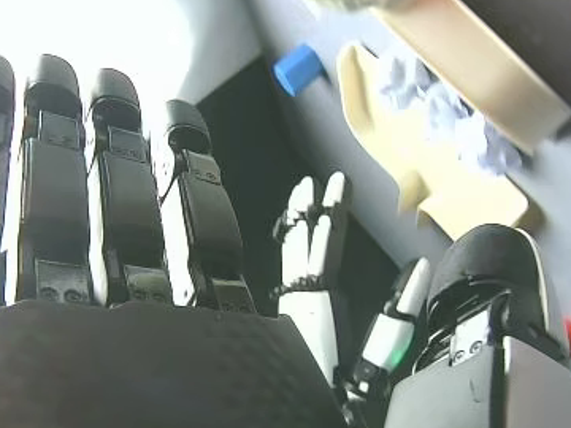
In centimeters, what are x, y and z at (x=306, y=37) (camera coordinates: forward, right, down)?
(52.6, 1.8, -16.4)

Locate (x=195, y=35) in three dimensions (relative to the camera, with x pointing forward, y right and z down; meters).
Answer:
(0.653, -0.108, -0.211)

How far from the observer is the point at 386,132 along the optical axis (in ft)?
1.587

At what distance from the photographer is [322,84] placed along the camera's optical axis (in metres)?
0.560

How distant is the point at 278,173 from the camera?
32.31 inches

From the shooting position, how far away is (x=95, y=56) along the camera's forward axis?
0.602 meters

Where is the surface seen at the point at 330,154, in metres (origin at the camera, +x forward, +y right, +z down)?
(0.688, 0.055, -0.073)

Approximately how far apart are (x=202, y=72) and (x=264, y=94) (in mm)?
90

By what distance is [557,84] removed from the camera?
0.266m

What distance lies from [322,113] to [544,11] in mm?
375

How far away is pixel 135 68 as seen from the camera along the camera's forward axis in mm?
635

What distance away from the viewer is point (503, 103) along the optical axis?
21.7 centimetres

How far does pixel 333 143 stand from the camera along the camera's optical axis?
645 millimetres

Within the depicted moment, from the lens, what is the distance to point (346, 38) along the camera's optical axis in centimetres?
45.4

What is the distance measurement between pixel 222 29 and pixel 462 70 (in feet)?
1.630
